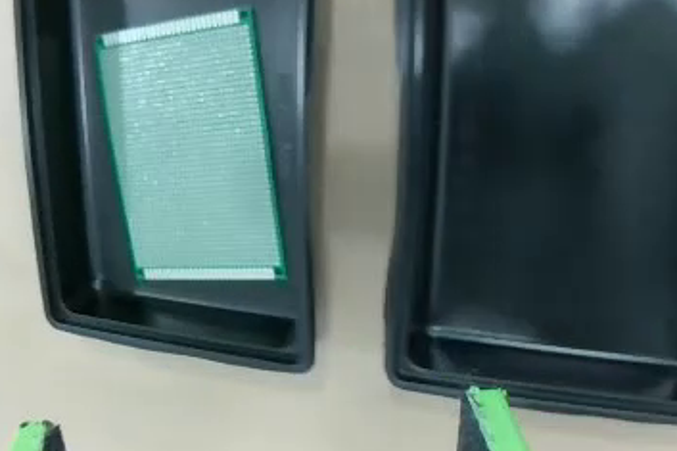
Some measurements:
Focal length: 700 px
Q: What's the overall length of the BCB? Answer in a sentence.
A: It comes to about 12.1 centimetres.
